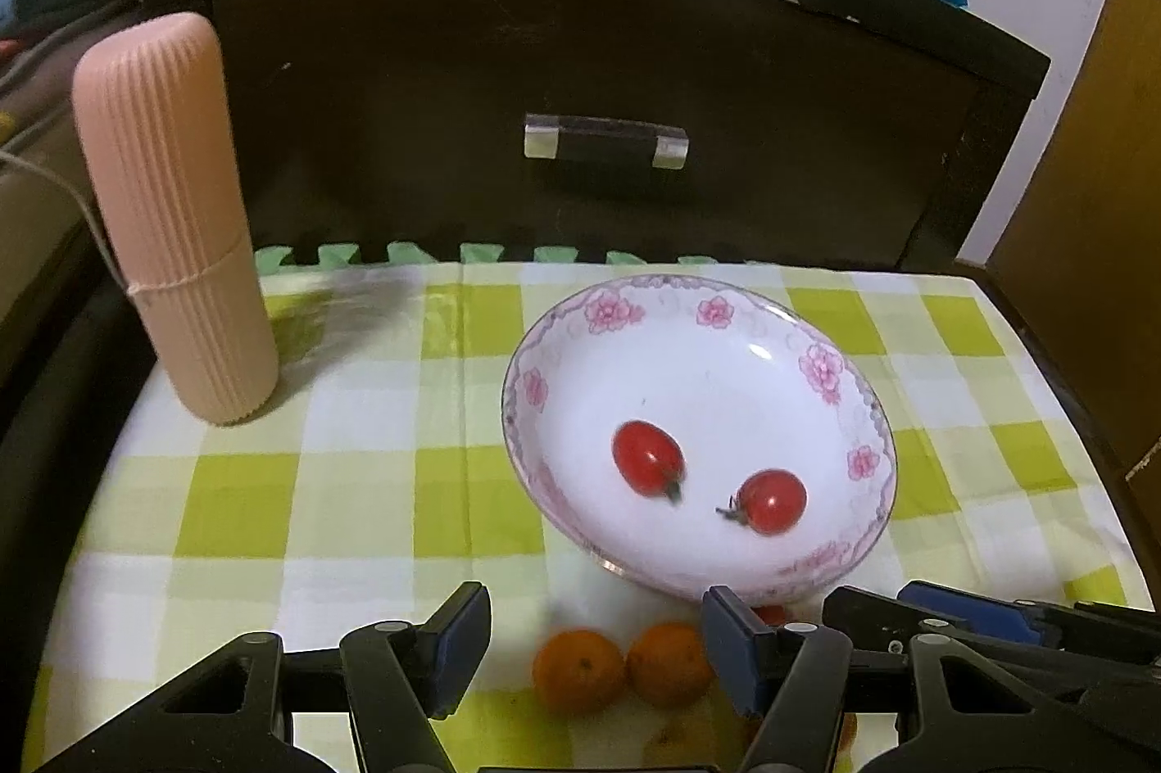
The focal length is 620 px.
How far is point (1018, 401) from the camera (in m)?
0.341
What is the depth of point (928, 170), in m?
0.325
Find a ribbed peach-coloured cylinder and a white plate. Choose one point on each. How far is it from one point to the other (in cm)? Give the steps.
Ribbed peach-coloured cylinder: at (148, 87), depth ≈ 12.6 cm
White plate: at (749, 386), depth ≈ 30.9 cm
Gap across the image ≈ 23.2 cm
Depth gap = 30.9 − 12.6 = 18.3 cm
Distance = √(gap across the image² + depth gap²) = √(23.2² + 18.3²) = 29.5 cm
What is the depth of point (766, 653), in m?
0.108
